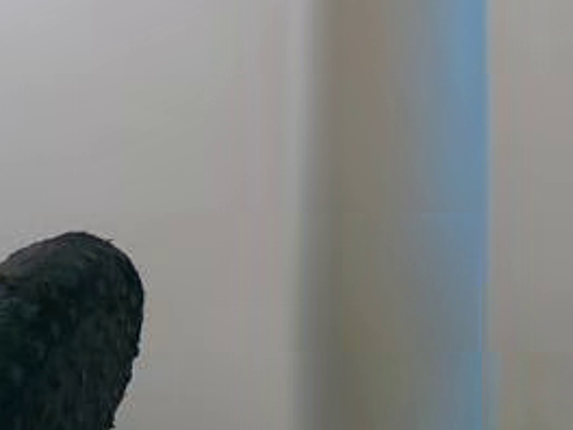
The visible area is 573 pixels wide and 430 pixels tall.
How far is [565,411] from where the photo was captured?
781mm

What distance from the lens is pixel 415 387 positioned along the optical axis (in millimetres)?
108

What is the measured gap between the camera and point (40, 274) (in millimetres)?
85

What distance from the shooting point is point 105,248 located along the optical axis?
0.10 metres

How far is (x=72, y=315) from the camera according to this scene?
0.275ft

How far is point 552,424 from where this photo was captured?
0.79m
